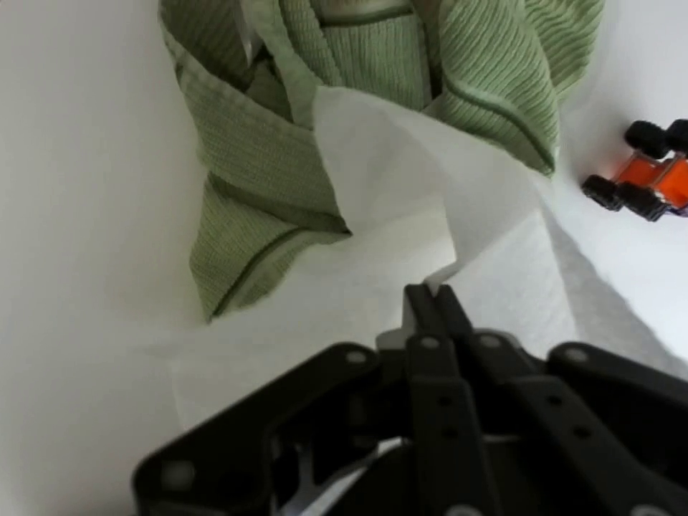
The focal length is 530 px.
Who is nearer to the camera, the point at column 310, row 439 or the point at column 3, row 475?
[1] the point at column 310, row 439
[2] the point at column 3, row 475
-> 1
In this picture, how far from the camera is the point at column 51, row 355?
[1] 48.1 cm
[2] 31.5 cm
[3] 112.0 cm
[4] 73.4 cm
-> 2
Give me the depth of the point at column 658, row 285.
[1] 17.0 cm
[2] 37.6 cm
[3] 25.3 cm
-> 2
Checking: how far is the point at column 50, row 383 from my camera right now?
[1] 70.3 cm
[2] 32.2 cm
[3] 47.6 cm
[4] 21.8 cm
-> 2
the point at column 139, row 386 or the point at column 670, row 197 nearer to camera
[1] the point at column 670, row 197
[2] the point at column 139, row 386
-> 1
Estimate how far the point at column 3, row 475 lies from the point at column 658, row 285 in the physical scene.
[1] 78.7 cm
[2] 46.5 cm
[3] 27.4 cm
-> 2
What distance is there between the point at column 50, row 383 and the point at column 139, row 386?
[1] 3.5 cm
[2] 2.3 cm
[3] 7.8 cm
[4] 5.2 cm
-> 4
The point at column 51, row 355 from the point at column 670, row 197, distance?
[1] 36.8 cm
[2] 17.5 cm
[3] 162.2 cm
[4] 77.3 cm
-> 1
